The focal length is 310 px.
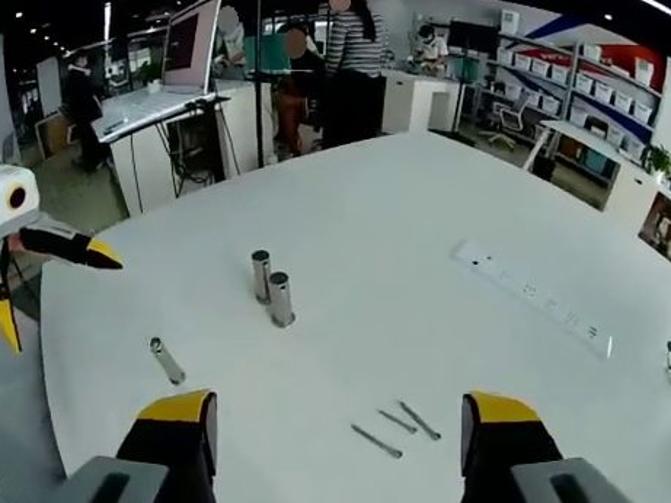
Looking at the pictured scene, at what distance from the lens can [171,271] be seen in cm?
39.0

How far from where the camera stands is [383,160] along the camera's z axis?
0.740m

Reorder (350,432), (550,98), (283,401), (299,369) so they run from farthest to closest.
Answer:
1. (550,98)
2. (299,369)
3. (283,401)
4. (350,432)

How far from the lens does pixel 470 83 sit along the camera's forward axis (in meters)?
3.326

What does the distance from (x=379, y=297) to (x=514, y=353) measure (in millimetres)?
182

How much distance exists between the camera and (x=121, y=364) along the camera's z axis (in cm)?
26.5

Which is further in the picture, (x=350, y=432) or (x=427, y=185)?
(x=427, y=185)

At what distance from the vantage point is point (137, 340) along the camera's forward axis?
292mm

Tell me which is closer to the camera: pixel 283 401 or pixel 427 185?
pixel 283 401

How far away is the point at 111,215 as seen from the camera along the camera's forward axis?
77.19 inches

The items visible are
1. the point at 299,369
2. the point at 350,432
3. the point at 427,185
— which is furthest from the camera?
the point at 427,185

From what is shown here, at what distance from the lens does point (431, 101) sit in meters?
3.177

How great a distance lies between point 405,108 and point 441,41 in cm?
140.1

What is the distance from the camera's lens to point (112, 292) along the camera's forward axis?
34.6 centimetres

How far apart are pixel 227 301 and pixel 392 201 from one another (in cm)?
35.8

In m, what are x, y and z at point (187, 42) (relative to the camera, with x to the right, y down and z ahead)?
(-0.359, -0.522, 0.571)

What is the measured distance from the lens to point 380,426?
0.797 ft

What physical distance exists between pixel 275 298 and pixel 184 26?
29.86 inches

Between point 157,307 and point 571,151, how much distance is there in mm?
4933

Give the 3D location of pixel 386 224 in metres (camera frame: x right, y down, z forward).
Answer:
(0.084, -0.044, 0.505)

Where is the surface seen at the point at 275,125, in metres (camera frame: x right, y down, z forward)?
(-0.449, -0.970, 2.210)

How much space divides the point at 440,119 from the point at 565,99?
7.179ft
